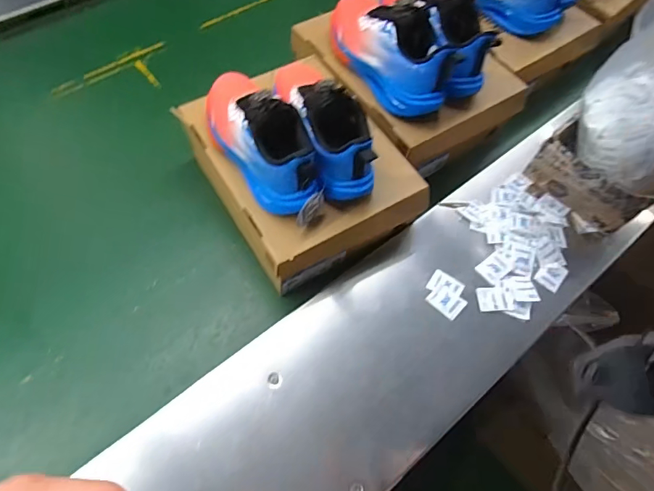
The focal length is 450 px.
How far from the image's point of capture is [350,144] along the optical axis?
0.519m

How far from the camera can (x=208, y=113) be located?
61.1 cm

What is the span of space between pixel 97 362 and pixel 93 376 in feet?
0.059

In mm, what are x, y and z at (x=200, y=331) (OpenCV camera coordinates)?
(-175, 119, 614)

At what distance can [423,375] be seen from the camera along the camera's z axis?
597 mm

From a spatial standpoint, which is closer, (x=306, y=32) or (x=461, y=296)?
(x=461, y=296)

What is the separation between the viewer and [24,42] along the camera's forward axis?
807 mm

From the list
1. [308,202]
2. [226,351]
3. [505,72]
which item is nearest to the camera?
[308,202]

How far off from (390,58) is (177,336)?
0.482 meters

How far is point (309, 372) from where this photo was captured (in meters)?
0.574

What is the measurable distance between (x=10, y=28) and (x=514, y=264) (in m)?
0.982

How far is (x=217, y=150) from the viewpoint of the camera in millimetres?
613

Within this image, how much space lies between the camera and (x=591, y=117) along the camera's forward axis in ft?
2.137

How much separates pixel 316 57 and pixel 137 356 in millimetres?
524

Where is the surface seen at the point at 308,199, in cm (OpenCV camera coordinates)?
(-2.3, -5.5, 54.4)

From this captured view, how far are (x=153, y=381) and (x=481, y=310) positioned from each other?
0.452m

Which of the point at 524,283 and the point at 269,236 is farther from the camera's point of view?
the point at 524,283

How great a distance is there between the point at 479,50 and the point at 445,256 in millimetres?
290

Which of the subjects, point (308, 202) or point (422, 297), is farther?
point (422, 297)

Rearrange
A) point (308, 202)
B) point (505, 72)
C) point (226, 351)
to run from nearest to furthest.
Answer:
point (308, 202)
point (226, 351)
point (505, 72)

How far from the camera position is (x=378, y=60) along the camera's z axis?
0.645 metres

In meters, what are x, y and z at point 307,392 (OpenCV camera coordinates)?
(-0.025, 0.185, 0.568)

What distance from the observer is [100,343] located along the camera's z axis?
591 mm
